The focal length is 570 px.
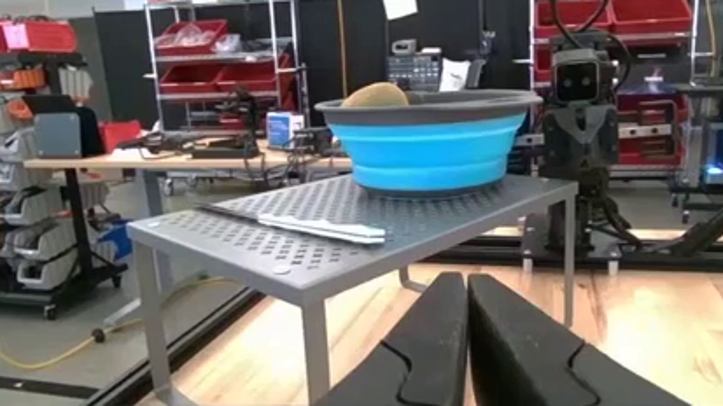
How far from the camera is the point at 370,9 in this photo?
4844 mm

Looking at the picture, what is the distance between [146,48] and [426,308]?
226.16 inches

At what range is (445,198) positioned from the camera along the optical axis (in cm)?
47.4

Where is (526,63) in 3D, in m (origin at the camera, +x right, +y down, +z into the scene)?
(1.321, -1.114, 4.428)

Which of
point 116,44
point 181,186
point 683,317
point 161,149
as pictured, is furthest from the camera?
point 116,44

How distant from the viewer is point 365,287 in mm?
706

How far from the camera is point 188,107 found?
202.98 inches

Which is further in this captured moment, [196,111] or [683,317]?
[196,111]

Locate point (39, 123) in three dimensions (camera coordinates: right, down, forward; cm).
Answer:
(-137.0, -34.1, 255.5)

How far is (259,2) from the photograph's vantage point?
5.051m

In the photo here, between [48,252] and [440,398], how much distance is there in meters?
3.161

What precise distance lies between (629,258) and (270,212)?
47.0 cm

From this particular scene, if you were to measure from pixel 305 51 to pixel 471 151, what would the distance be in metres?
4.801

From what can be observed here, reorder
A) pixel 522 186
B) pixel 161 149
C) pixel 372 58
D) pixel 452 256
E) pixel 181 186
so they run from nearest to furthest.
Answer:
pixel 522 186 → pixel 452 256 → pixel 161 149 → pixel 181 186 → pixel 372 58

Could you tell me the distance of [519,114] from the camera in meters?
0.430

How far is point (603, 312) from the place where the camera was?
1.915ft

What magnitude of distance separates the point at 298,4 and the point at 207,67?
3.196ft

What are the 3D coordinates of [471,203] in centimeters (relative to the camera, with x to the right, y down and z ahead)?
(9.0, 0.1, 45.3)

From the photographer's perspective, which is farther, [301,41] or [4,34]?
[301,41]

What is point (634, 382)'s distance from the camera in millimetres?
62

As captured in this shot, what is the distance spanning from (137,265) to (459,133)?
28.5 centimetres

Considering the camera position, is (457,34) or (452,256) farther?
(457,34)

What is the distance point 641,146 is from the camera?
389.5 cm
